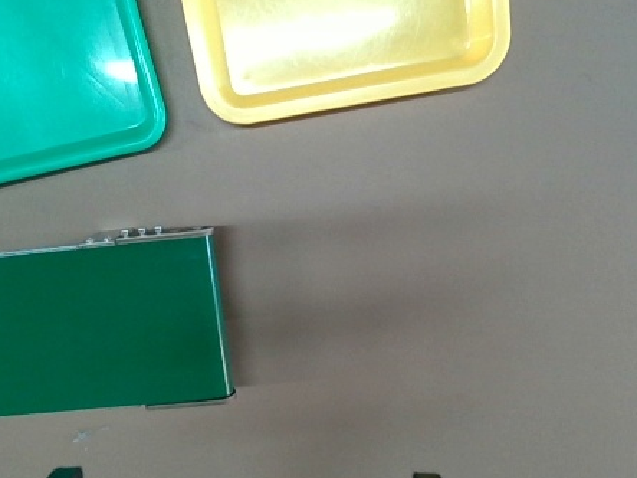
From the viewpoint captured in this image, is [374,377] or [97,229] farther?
[374,377]

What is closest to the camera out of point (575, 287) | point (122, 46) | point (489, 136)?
point (122, 46)

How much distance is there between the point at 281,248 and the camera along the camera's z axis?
54.1 centimetres

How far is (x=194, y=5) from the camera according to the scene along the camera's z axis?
47.6 centimetres

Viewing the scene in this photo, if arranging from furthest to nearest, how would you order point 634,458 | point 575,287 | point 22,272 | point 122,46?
point 634,458
point 575,287
point 122,46
point 22,272

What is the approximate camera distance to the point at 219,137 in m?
0.517

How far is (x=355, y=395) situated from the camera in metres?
0.575

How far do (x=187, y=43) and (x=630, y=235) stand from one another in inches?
17.92

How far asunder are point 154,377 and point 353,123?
0.963 ft

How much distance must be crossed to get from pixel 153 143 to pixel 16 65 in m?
0.143

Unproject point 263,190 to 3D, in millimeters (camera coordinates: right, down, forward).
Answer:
(-52, -45, 529)

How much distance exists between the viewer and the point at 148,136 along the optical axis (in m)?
0.492

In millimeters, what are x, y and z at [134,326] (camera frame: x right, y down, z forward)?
(-162, 77, 478)

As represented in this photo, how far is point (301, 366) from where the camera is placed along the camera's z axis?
0.566 meters

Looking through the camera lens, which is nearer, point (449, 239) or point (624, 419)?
point (449, 239)

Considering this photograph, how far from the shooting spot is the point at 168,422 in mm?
572

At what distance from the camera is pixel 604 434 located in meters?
0.598

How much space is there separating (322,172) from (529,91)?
0.656ft

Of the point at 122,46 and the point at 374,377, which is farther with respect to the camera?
the point at 374,377

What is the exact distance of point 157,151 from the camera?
0.517 m

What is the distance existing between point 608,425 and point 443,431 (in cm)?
17.8

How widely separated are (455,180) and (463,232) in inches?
2.00

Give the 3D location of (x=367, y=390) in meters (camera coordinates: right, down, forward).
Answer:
(0.051, 0.159, 0.575)
